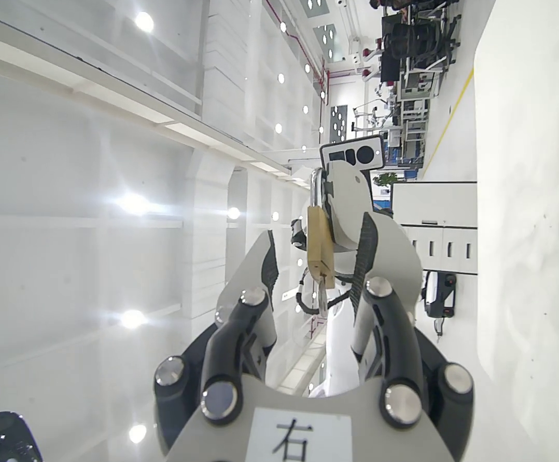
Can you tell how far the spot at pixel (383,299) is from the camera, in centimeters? 8.1
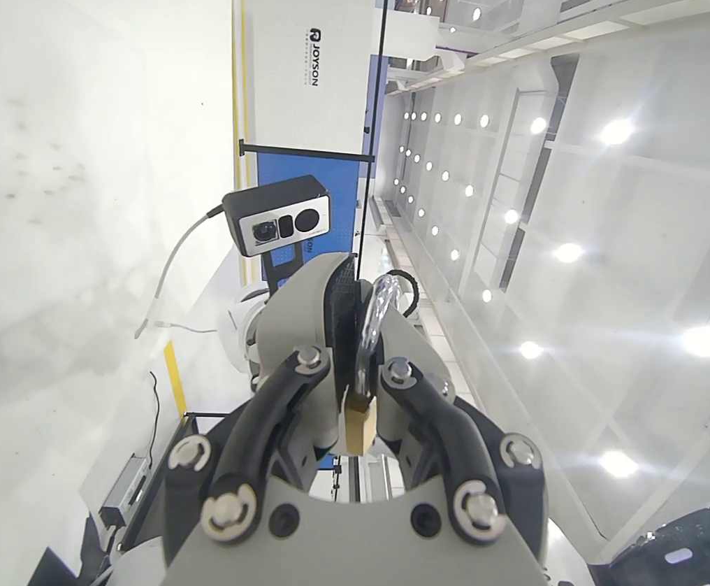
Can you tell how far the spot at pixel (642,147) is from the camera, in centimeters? 356.6
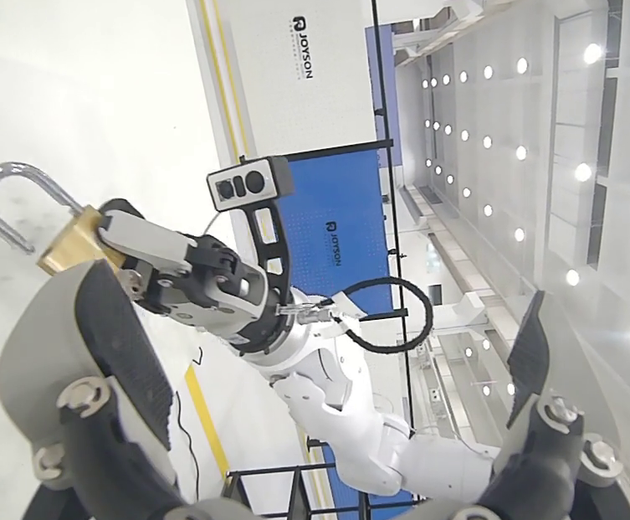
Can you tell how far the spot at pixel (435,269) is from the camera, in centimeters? 668.6
